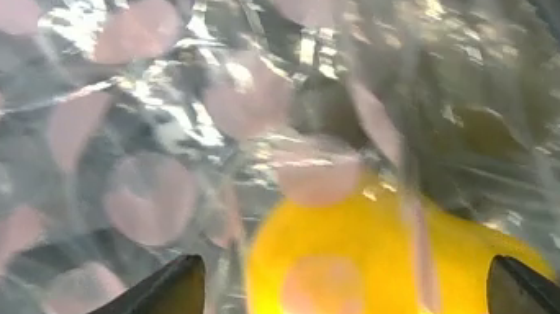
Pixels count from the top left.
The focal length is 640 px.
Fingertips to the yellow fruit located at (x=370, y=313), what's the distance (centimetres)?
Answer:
2.3
